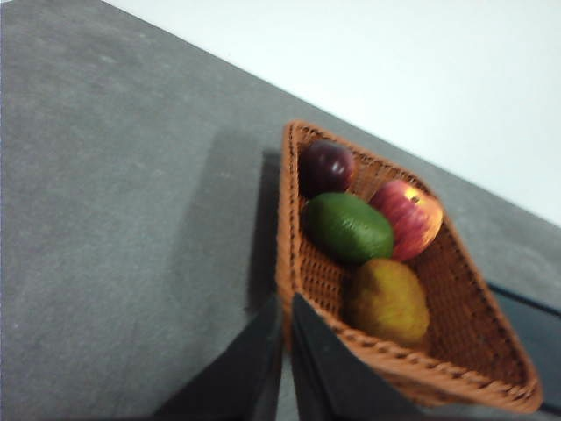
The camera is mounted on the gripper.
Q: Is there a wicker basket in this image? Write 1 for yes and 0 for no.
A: 1
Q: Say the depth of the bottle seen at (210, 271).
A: This image doesn't seem to have a bottle in it.
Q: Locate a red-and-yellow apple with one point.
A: (408, 218)
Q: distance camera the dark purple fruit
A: 388 mm
